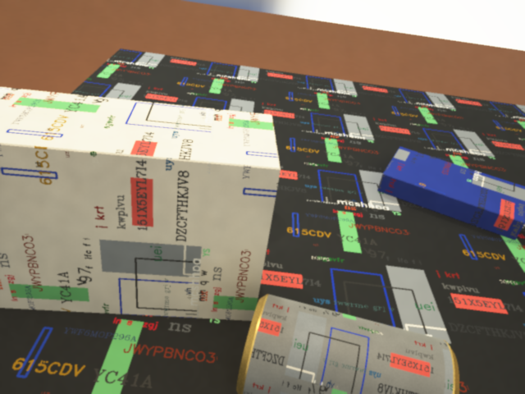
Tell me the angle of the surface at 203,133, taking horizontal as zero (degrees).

0 degrees

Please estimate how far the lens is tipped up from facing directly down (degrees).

57 degrees

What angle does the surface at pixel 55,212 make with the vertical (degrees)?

0 degrees

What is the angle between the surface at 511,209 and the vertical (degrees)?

90 degrees

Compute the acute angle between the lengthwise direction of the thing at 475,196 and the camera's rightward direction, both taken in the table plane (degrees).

28 degrees

